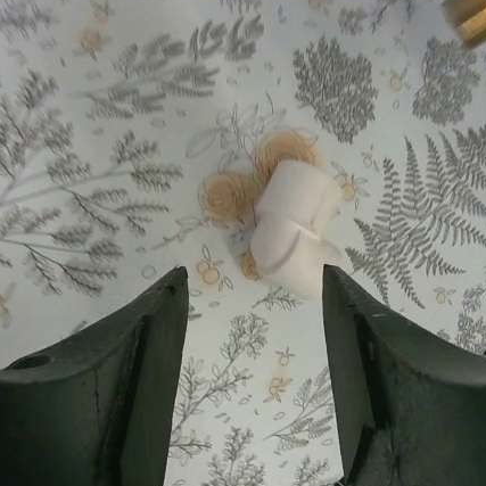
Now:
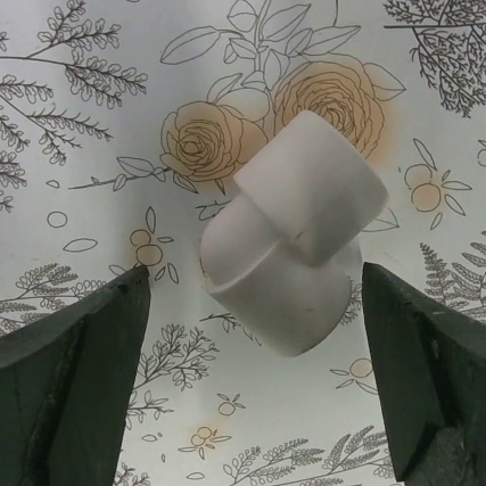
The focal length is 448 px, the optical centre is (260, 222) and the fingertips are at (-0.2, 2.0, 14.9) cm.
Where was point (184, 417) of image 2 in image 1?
[261, 376]
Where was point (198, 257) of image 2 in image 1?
[240, 268]
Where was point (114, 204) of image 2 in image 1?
[181, 250]
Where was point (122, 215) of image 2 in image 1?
[188, 256]
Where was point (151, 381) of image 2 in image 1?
[235, 360]
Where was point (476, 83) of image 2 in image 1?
[350, 125]
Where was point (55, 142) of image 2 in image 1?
[135, 223]
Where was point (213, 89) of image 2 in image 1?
[220, 164]
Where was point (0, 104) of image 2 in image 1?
[95, 208]
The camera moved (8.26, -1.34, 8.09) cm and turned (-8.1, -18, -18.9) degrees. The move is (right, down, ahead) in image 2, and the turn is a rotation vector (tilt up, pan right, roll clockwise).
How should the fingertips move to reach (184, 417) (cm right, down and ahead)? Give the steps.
Same point in image 1: (261, 376)
Lens distortion: small
Corrected for the turn = (261, 376) rotated by (8.1, 18, 18.9) degrees = (361, 328)
Shift in x = 361 - 184 = 177 px
Pixels from centre = 361 - 260 = 101 px
Depth = (focal length · move right - pixels from centre · move ahead) / shift = (448 · 8.26 - 101 · 8.09) / 177 = (3700.48 - 817.09) / 177 = 2883.39 / 177 = 16.3 cm
Right of the camera = (x - centre x) · depth / focal length = (184 - 260) · 16.3 / 448 = -2.8 cm
Down from the camera = (y - centre y) · depth / focal length = (417 - 222) · 16.3 / 448 = 7.1 cm
Offset = (right, down, depth) - fingertips = (-2.8, 7.1, 16.3) - (-0.2, 2.0, 14.9) = (-2.6, 5.1, 1.4) cm
Between the fingers? no
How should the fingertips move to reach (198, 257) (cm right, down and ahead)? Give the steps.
Same point in image 1: (240, 268)
Lens distortion: small
Corrected for the turn = (240, 268) rotated by (8.1, 18, 18.9) degrees = (377, 220)
Shift in x = 377 - 198 = 179 px
Pixels from centre = 377 - 260 = 117 px
Depth = (focal length · move right - pixels from centre · move ahead) / shift = (448 · 8.26 - 117 · 8.09) / 179 = (3700.48 - 946.53) / 179 = 2753.95 / 179 = 15.4 cm
Right of the camera = (x - centre x) · depth / focal length = (198 - 260) · 15.4 / 448 = -2.1 cm
Down from the camera = (y - centre y) · depth / focal length = (257 - 222) · 15.4 / 448 = 1.2 cm
Offset = (right, down, depth) - fingertips = (-2.1, 1.2, 15.4) - (-0.2, 2.0, 14.9) = (-1.9, -0.8, 0.5) cm
Between the fingers? maybe
